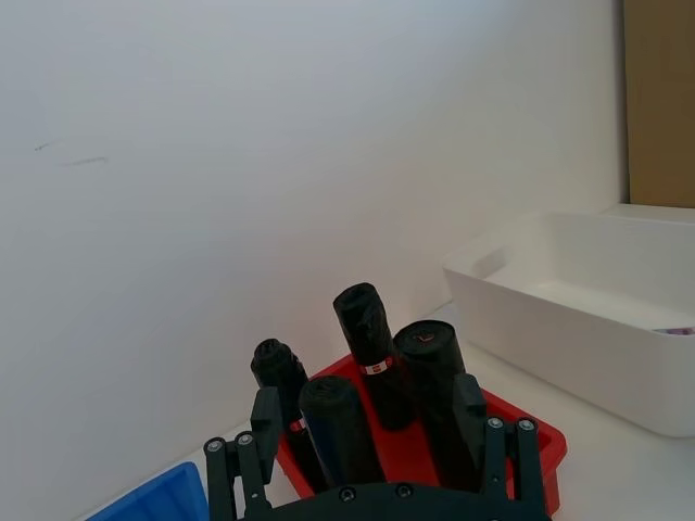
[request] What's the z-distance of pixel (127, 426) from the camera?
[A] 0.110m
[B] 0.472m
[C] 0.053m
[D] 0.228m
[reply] B
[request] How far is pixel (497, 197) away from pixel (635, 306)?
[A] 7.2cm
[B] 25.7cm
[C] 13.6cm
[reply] B
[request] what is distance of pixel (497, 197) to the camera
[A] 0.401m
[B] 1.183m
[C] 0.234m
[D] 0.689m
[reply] D
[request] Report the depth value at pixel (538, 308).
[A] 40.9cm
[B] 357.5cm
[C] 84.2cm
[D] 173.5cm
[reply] A
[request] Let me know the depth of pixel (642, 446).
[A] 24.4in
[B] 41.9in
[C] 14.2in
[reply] C
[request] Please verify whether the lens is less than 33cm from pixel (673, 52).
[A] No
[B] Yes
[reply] A
